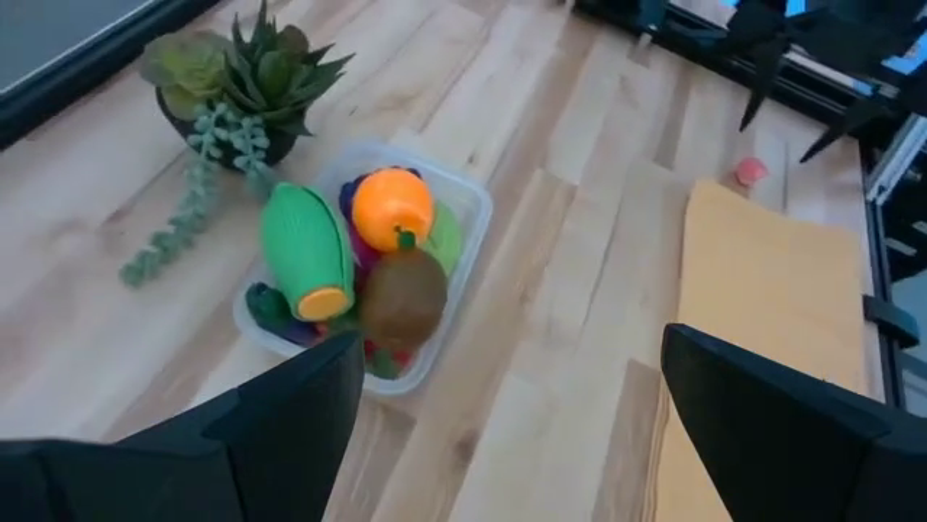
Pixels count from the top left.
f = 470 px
the leafy green plant @ [181, 57] - width	6 centimetres
the orange toy fruit @ [394, 203] depth (from camera)	29 centimetres
the leafy green plant @ [181, 57] camera distance	32 centimetres
